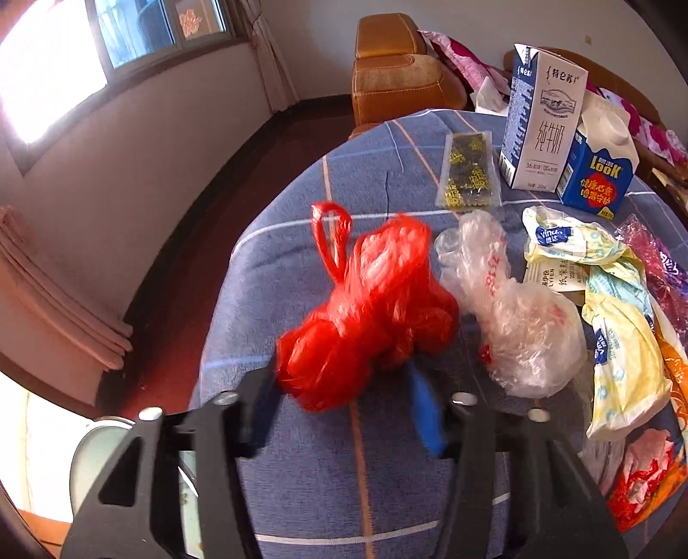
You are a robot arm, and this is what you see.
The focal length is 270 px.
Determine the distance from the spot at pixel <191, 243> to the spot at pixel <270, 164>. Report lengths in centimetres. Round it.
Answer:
75 centimetres
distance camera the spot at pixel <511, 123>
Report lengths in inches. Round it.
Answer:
6 inches
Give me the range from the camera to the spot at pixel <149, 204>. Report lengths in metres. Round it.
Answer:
0.95 metres
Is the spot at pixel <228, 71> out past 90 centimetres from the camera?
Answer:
yep
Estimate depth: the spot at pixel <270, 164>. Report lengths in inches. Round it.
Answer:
62 inches
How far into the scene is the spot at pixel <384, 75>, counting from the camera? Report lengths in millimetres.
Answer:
729 millimetres
